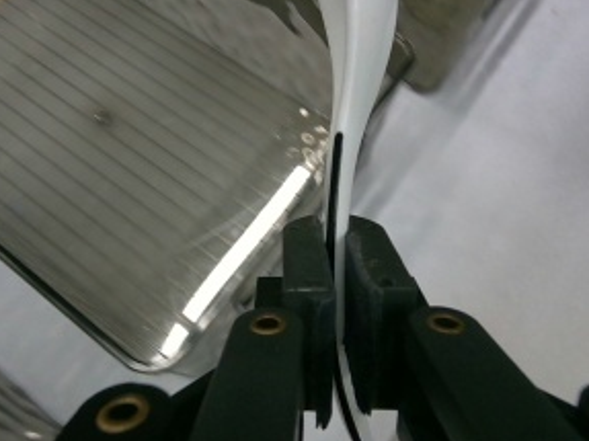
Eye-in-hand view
> Report the depth difference of pixel (120, 148) with respect to the spoon at (358, 68).
(A) 65.5 cm
(B) 31.1 cm
(C) 138.0 cm
(D) 14.7 cm
(D) 14.7 cm
> Find the real distance, not the image one, between the spoon at (358, 68) and pixel (489, 183).
(A) 39.6 cm
(B) 17.9 cm
(C) 12.0 cm
(D) 26.6 cm
(B) 17.9 cm
> Does the camera see pixel (13, 413) from a shorter distance than pixel (200, 148)?
(A) No
(B) Yes
(B) Yes
